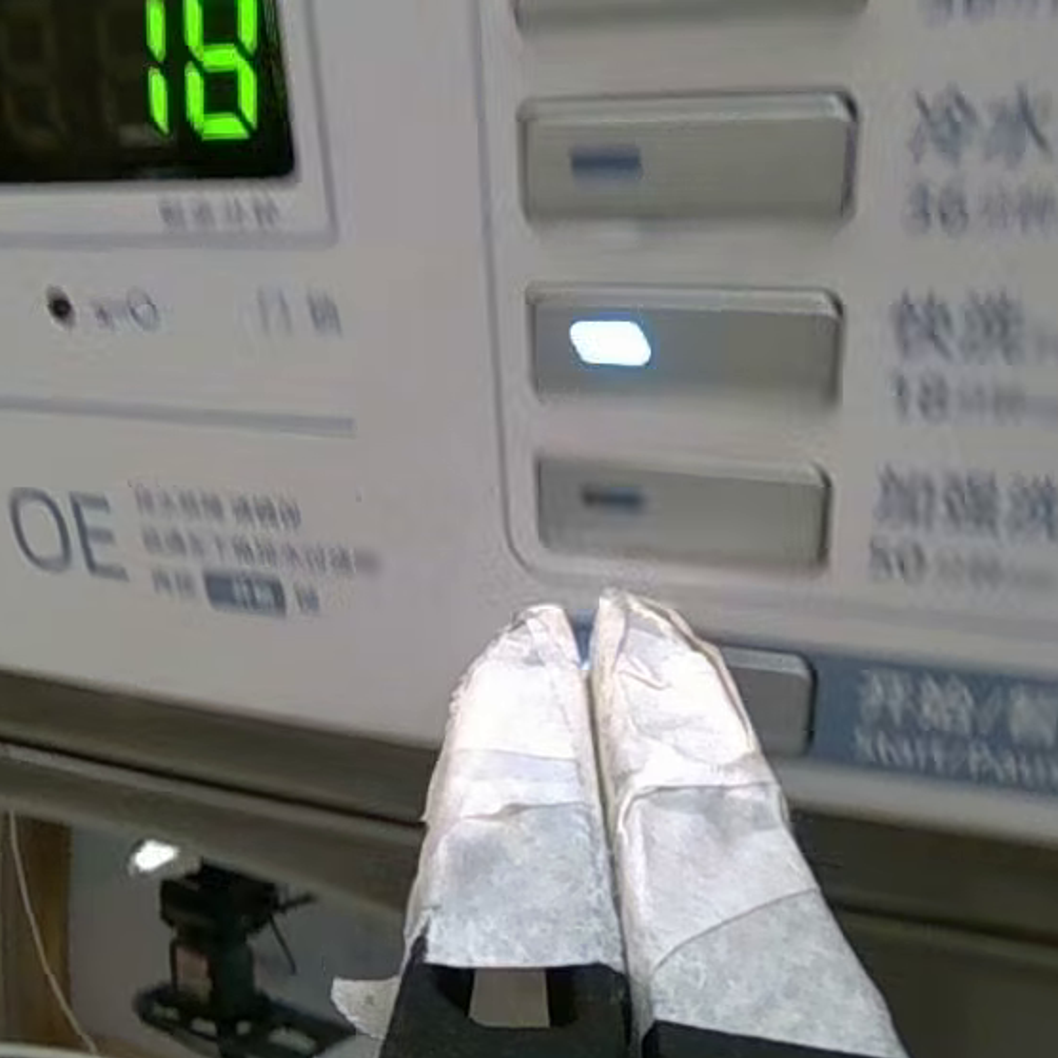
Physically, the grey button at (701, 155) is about 3.0 centimetres in length.
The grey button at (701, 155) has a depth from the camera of 10.8 centimetres.
